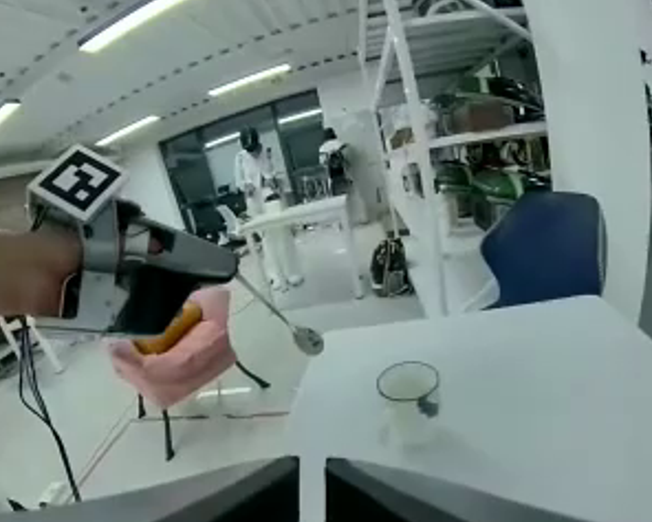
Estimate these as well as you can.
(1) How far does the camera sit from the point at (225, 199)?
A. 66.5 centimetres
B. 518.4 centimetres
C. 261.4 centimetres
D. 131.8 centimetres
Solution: B
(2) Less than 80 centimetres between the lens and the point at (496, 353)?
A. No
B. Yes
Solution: B
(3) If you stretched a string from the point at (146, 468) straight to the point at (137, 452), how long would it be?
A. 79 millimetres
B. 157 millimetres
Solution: B
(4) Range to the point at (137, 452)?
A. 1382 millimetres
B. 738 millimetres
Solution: A
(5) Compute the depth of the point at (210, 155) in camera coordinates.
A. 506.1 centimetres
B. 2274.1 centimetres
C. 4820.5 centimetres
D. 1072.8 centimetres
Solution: A
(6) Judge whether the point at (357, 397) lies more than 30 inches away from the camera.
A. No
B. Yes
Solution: A
